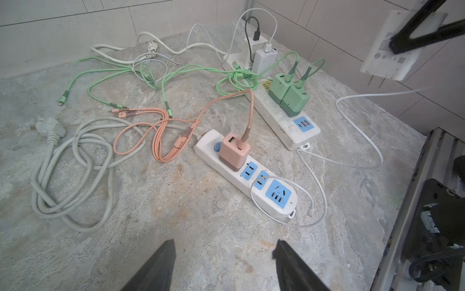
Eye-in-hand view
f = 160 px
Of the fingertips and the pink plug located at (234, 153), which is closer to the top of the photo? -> the pink plug located at (234, 153)
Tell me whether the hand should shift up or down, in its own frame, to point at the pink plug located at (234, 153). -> down
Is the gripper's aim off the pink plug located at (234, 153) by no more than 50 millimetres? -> yes
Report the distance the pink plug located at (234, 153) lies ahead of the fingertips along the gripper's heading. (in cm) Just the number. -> 16.0
